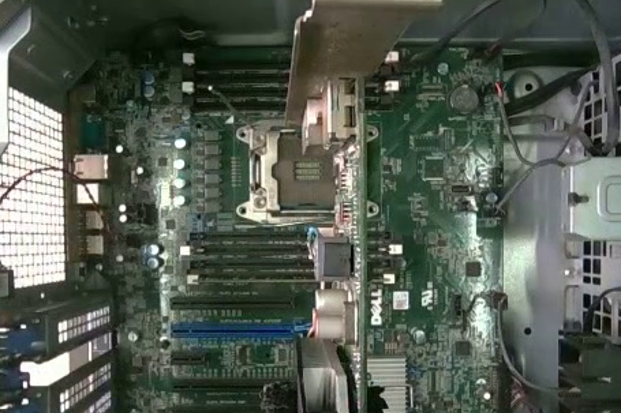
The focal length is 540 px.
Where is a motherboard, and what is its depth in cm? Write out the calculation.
Location: (219, 205)
Endpoints: (86, 251), (499, 252)
Size in pixels = √((499 − 86)² + (252 − 251)²) = 413 px
Real size ≈ 29.7 cm
Distance from the camera = focal length × real size / size in pixels = 540 × 29.7 / 413 = 38.8 cm
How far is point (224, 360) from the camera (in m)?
0.395
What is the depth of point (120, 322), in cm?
39.7
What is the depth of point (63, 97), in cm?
35.0
